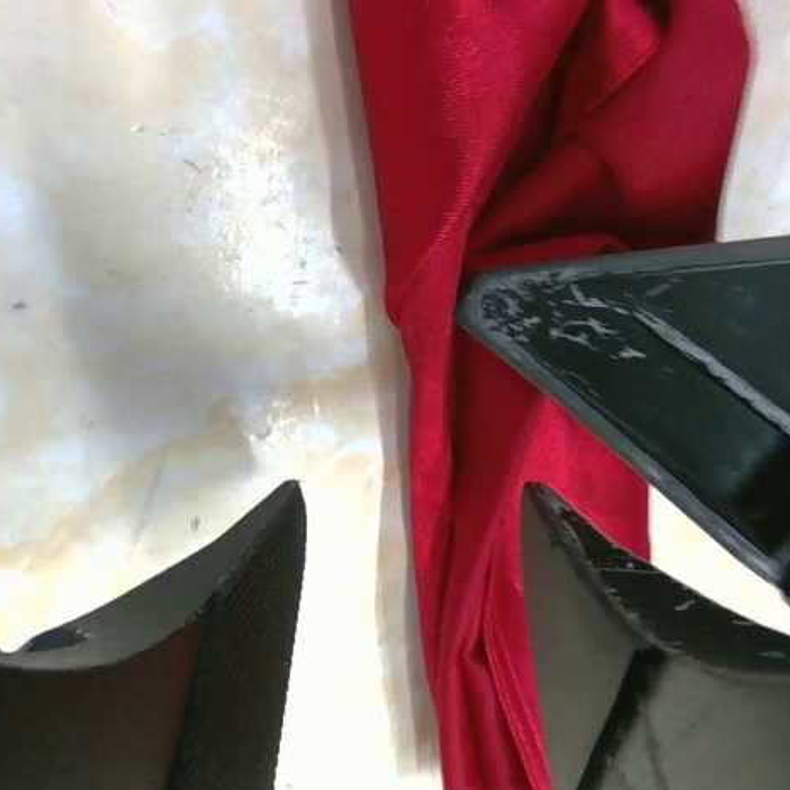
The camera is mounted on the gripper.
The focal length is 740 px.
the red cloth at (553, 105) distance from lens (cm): 15.6
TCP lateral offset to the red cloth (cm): 3.0 right
